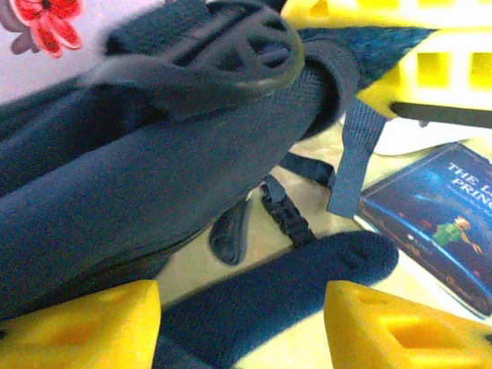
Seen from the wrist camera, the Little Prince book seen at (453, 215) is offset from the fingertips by 0.211 metres right.
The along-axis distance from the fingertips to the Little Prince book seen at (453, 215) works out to 0.216 metres.
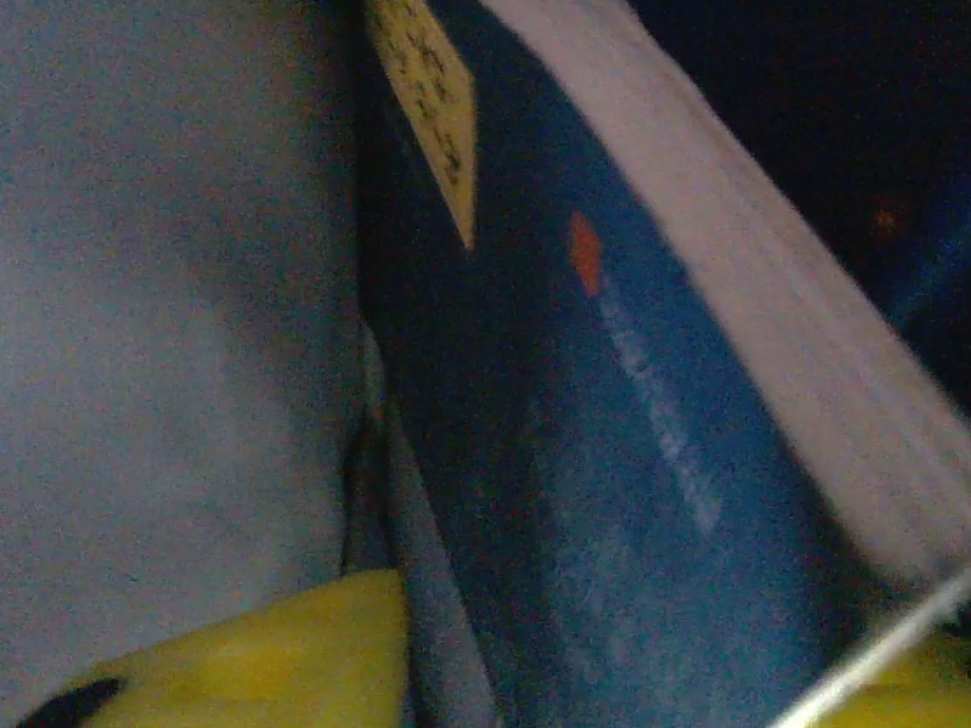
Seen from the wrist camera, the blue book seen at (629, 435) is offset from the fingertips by 0.009 metres right.
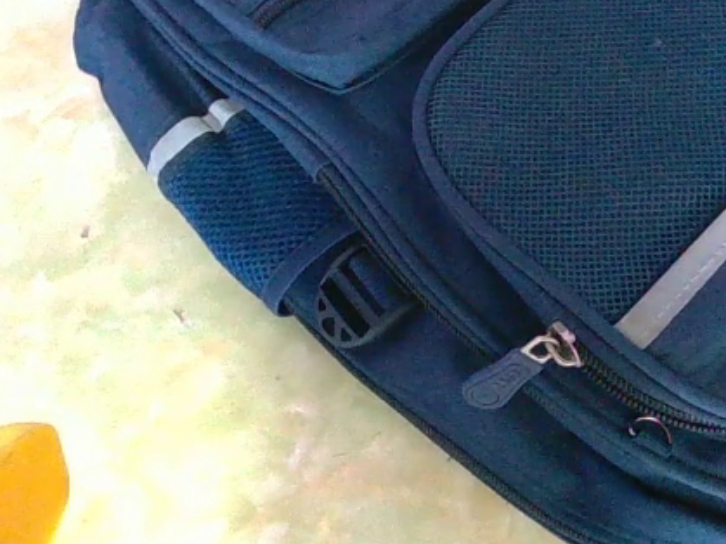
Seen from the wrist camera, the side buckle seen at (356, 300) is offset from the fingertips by 0.017 metres left.
